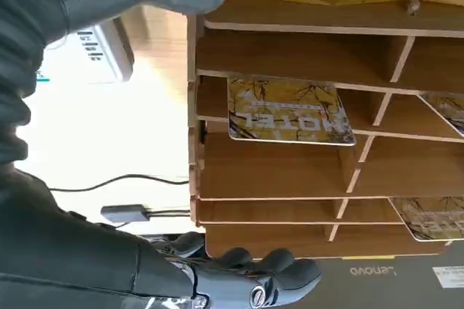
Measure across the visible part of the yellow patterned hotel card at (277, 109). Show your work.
Actual span ≈ 5.3 cm
Edge pixels: (228, 107), (345, 113)
Span in pixels = √((345 − 228)² + (113 − 107)²) = 117 px
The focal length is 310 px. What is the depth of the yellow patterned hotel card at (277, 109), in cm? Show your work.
Distance = focal length × actual span ÷ span in pixels = 310 × 5.3 ÷ 117 = 14.0 cm
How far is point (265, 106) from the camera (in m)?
0.138
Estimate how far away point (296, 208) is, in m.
0.224
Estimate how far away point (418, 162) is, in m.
0.221
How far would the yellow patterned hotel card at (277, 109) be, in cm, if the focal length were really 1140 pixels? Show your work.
Distance = focal length × actual span ÷ span in pixels = 1140 × 5.3 ÷ 117 = 51.6 cm
